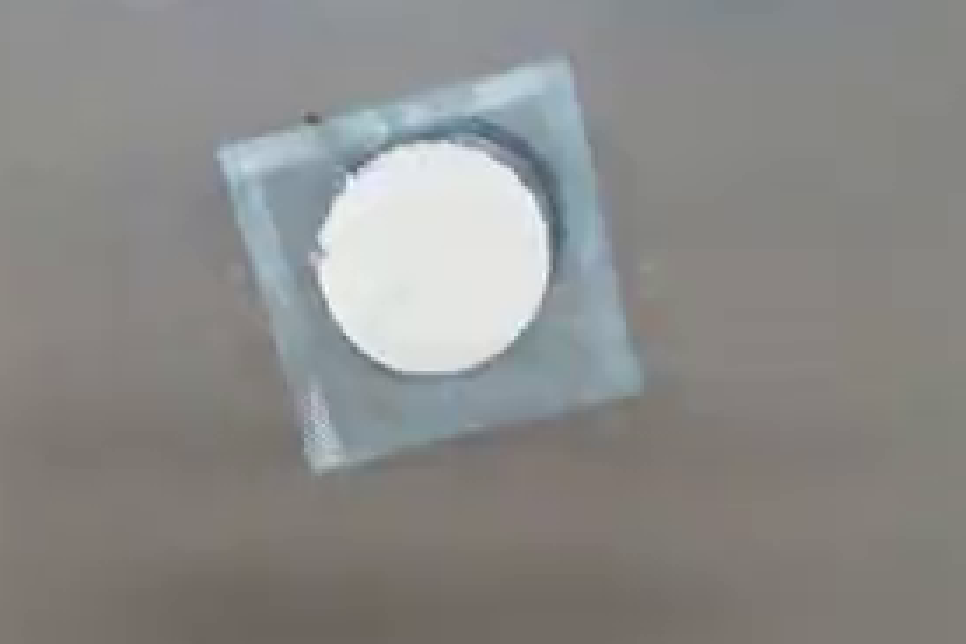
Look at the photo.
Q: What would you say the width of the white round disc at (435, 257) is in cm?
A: 8 cm
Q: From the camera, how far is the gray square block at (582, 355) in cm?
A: 50 cm
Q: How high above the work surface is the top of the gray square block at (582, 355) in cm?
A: 13 cm
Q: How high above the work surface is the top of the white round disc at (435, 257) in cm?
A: 13 cm
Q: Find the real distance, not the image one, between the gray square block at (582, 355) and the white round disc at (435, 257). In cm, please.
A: 7 cm
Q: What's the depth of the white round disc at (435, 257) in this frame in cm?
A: 49 cm
